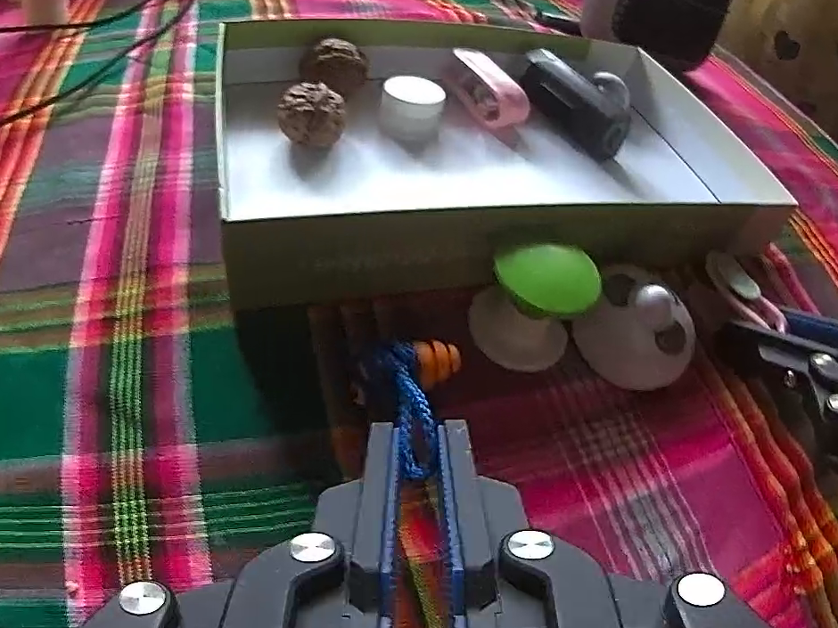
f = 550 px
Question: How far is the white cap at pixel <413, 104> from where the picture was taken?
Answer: 223 millimeters

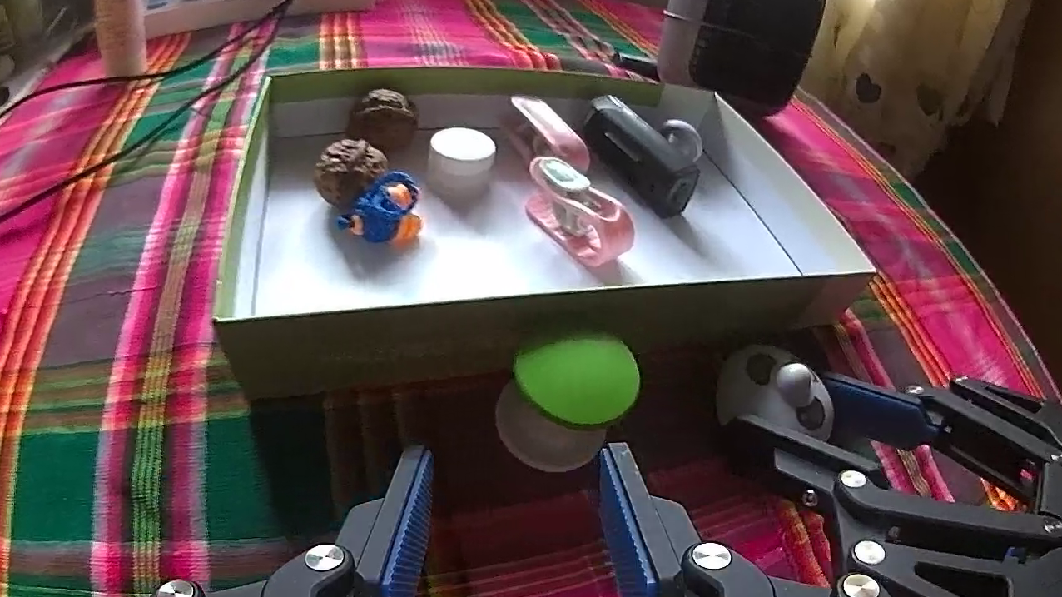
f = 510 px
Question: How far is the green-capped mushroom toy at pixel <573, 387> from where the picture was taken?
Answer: 126 millimeters

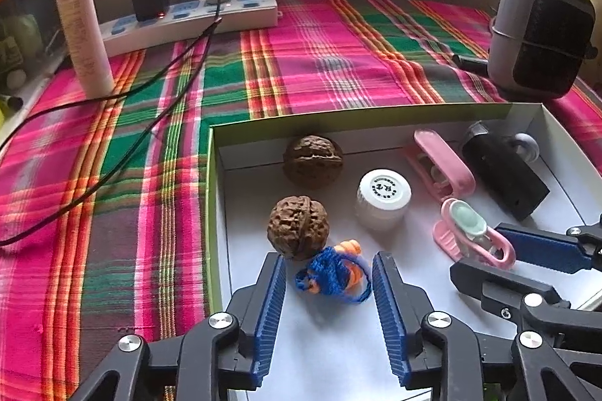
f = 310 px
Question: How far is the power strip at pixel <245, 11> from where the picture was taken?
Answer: 298 millimeters

